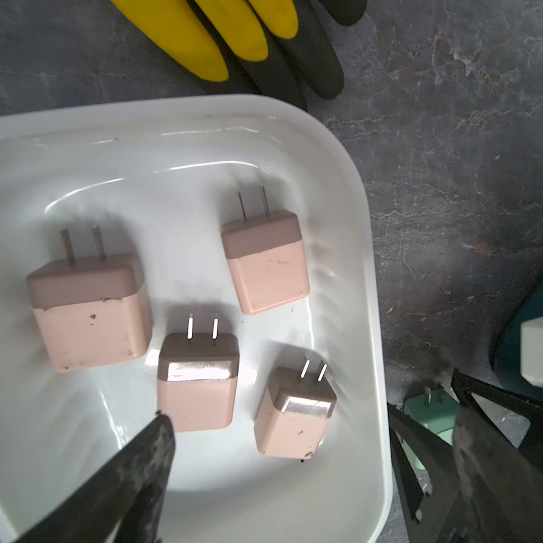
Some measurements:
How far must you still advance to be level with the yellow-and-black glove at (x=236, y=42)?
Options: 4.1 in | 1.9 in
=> 4.1 in
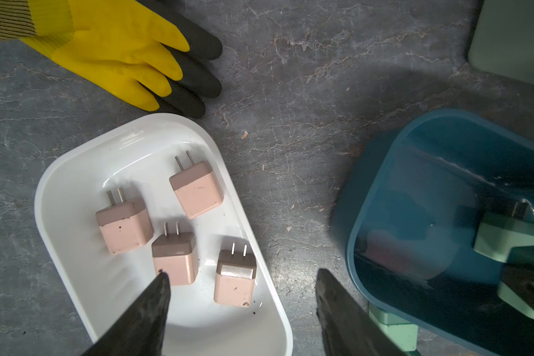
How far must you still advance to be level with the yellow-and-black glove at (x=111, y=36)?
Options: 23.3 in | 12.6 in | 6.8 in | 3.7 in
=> 6.8 in
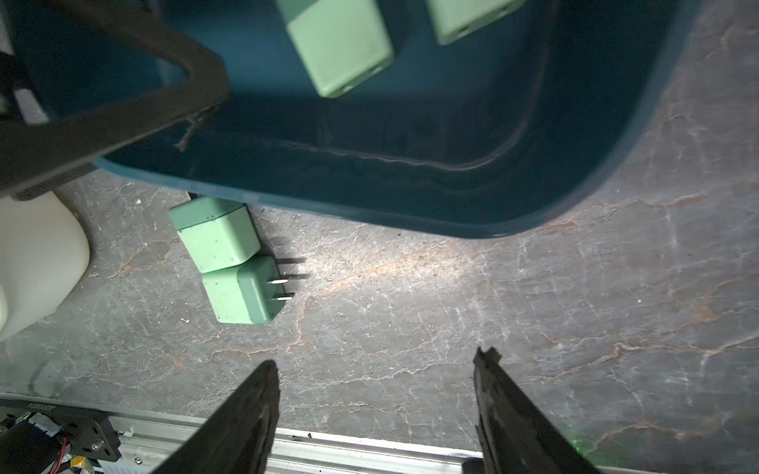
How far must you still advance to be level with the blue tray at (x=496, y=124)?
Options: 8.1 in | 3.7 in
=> 3.7 in
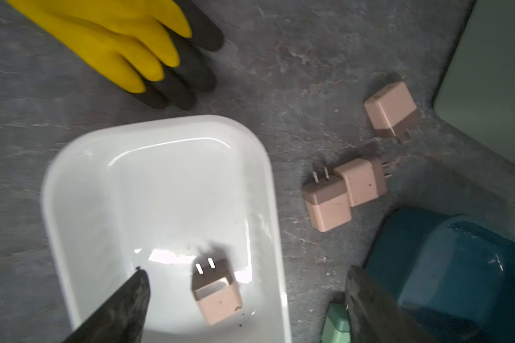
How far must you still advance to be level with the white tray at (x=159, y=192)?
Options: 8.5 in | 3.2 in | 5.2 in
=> 5.2 in
